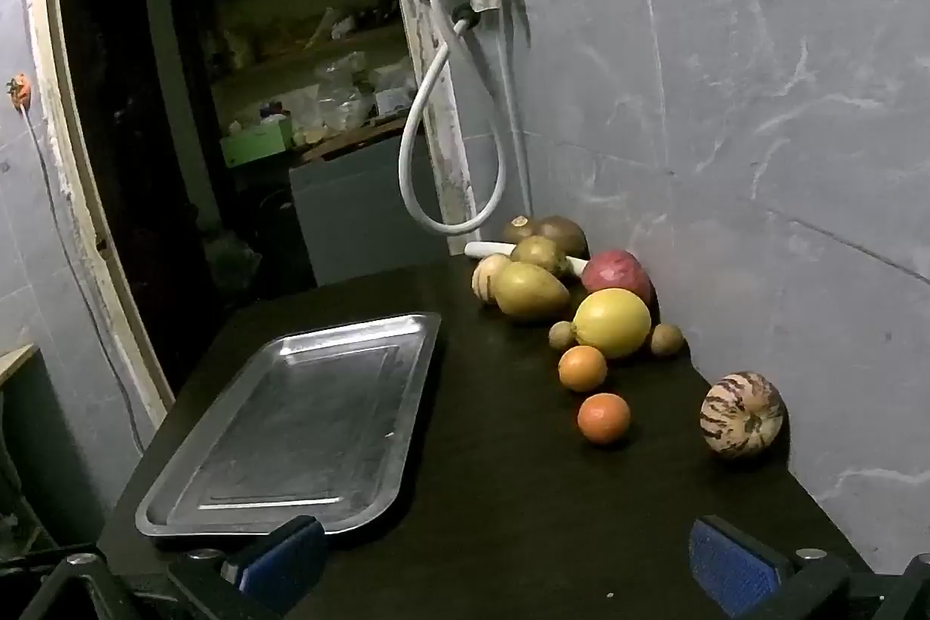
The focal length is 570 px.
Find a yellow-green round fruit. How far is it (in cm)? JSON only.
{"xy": [612, 319], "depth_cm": 42.9}
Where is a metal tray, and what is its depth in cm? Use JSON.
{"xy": [310, 432], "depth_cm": 43.5}
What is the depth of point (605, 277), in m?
0.48
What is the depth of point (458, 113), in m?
0.91
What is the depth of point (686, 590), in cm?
25.4
